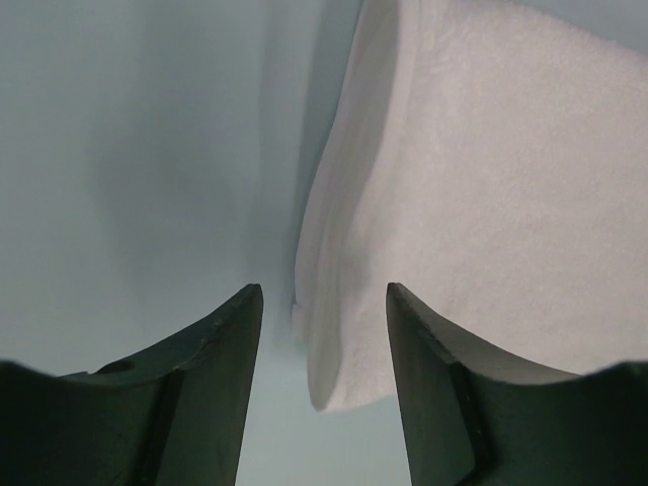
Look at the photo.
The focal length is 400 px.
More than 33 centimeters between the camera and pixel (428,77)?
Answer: no
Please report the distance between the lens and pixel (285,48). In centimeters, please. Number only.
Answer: 16
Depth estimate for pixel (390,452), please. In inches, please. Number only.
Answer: 8
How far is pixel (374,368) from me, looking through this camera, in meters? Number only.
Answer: 0.17
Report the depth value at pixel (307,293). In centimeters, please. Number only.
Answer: 18
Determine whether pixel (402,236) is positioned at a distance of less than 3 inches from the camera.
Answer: no
